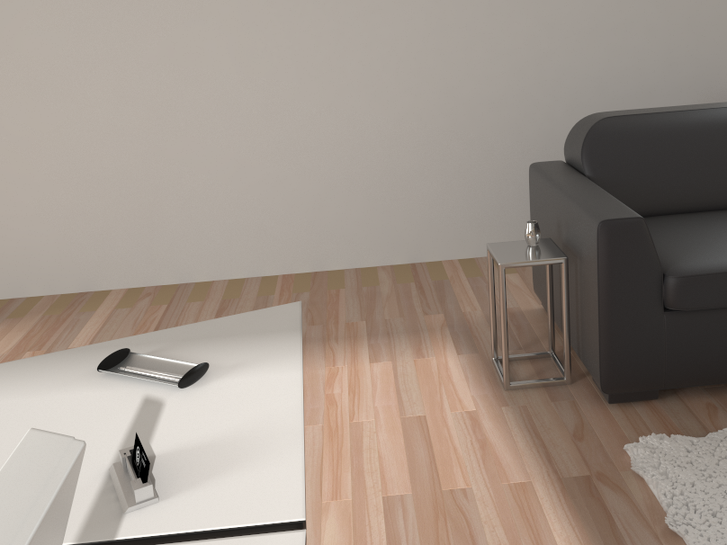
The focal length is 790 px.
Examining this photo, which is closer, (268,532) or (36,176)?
(268,532)

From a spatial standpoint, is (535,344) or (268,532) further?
(535,344)

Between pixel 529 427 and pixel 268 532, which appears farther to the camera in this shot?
pixel 529 427

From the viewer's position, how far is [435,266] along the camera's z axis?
4120 mm

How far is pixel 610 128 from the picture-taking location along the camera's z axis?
3087mm

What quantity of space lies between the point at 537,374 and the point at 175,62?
2257 millimetres

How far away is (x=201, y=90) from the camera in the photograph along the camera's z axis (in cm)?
385

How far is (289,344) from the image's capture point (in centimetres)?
168

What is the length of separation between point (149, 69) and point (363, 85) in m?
1.05

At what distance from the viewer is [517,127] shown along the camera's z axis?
397 centimetres

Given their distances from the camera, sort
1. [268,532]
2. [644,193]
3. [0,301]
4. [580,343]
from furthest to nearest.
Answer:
1. [0,301]
2. [644,193]
3. [580,343]
4. [268,532]

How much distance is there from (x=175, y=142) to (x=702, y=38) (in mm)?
2722

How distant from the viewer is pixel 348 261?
4.18 meters

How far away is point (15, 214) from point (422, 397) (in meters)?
2.39

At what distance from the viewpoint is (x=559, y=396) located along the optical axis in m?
2.79

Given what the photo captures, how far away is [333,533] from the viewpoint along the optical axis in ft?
7.32

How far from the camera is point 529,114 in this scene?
395cm

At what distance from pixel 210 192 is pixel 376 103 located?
956mm

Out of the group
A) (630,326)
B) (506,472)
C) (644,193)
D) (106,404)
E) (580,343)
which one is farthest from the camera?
(644,193)

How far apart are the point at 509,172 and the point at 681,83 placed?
99cm

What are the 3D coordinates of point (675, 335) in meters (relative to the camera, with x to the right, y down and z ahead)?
(1.01, 0.20, 2.59)

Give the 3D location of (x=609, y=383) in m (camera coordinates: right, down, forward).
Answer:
(0.80, 0.36, 2.64)

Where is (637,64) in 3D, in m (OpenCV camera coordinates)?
(1.40, -1.05, 3.88)
